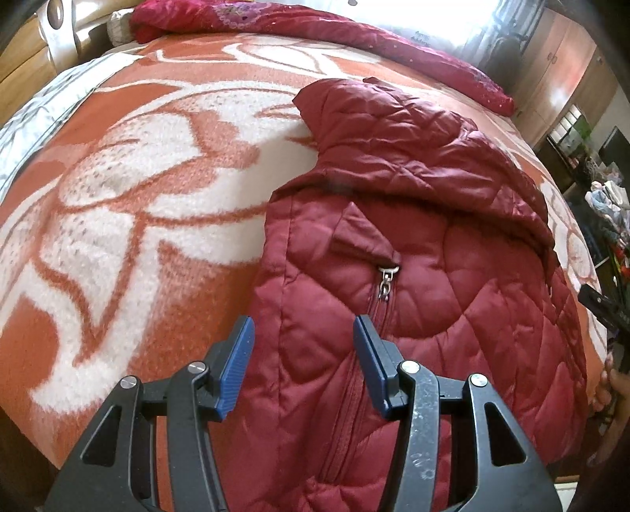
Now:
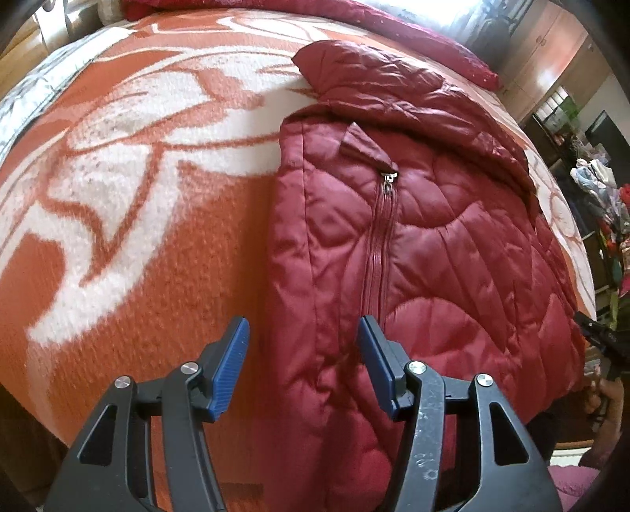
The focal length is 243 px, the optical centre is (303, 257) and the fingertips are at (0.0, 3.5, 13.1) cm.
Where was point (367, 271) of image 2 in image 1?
[344, 400]
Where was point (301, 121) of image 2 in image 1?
[292, 196]
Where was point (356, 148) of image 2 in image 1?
[351, 242]
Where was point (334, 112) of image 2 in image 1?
[331, 183]
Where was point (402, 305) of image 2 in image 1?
[378, 429]
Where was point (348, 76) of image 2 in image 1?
[351, 131]
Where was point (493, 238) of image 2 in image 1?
[502, 328]
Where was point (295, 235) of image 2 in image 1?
[266, 371]
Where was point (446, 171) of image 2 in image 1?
[458, 251]
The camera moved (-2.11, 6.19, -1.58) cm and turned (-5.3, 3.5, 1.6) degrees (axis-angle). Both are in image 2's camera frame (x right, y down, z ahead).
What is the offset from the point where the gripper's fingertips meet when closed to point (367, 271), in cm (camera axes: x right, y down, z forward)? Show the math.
Same point in image 1: (344, 400)
Lens distortion: too large to triangulate
Depth: about 14.3 cm
Right of the camera = (x - centre x) * depth / focal length = (367 - 303) * 14.3 / 243 = 3.8 cm
Down from the camera = (y - centre y) * depth / focal length = (271 - 257) * 14.3 / 243 = 0.8 cm
Offset = (right, down, depth) - fingertips = (3.8, 0.8, 14.3) - (0.0, 3.5, 13.1) = (3.8, -2.7, 1.2) cm
Between the fingers? no
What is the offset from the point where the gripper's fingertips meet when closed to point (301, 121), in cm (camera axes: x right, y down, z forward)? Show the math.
Same point in image 1: (292, 196)
Lens distortion: too large to triangulate
Depth: about 20.1 cm
Right of the camera: about -0.1 cm
Down from the camera: about -12.7 cm
Offset = (right, down, depth) - fingertips = (-0.1, -12.7, 20.1) - (0.0, 3.5, 13.1) = (-0.1, -16.2, 7.0) cm
Between the fingers? no
